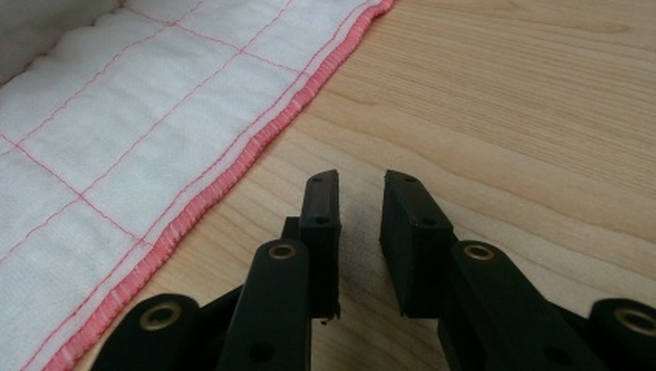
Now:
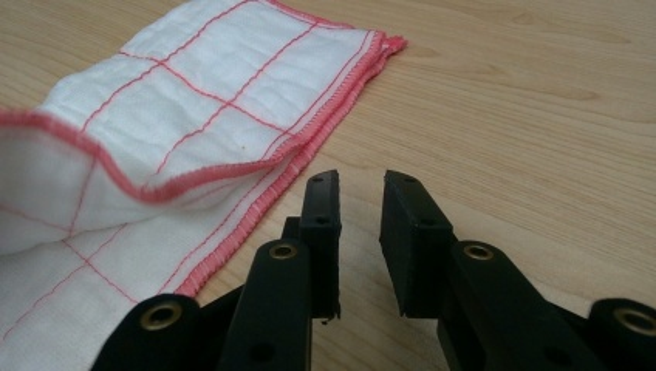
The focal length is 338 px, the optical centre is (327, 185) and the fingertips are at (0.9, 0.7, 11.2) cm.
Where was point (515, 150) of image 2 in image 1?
[536, 85]
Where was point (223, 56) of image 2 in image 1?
[235, 8]
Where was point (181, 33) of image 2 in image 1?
out of view
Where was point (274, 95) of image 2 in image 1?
[284, 39]
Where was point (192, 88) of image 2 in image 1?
[204, 39]
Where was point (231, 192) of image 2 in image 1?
[230, 128]
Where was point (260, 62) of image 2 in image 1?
[271, 10]
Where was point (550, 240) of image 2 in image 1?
[573, 173]
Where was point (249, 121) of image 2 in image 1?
[256, 64]
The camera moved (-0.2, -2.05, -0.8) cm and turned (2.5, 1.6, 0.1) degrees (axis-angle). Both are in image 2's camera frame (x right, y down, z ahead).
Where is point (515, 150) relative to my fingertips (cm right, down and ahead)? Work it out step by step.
Match in image 1: (536, 85)
Lens distortion: small
Without the rotation = (536, 85) rotated by (-2.5, -1.6, -0.1) degrees = (521, 102)
Shift in y = 102 - 150 = -48 px
Pixels from centre = 102 - 185 = -83 px
Depth = (focal length * move down - pixels from centre * move ahead) / shift = (338 * (-2.05) - (-83) * (-0.8)) / (-48) = (-692.9 - 66.4) / (-48) = -759.3 / (-48) = 15.8 cm
Right of the camera = (x - centre x) * depth / focal length = (515 - 327) * 15.8 / 338 = 8.8 cm
Down from the camera = (y - centre y) * depth / focal length = (150 - 185) * 15.8 / 338 = -1.6 cm
From the fingertips = (right, down, depth) - fingertips = (8.8, -1.6, 15.8) - (0.9, 0.7, 11.2) = (7.9, -2.3, 4.6) cm
Between the fingers? no
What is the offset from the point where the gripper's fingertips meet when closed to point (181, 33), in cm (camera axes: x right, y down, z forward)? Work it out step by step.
Match in image 1: out of view, so can't triangulate
Estimated depth ≈ 19.2 cm
Right of the camera = (x - centre x) * depth / focal length = (181 - 327) * 19.2 / 338 = -8.3 cm
Down from the camera = (y - centre y) * depth / focal length = (33 - 185) * 19.2 / 338 = -8.6 cm
From the fingertips = (right, down, depth) - fingertips = (-8.3, -8.6, 19.2) - (0.9, 0.7, 11.2) = (-9.2, -9.3, 8.0) cm
Between the fingers? no
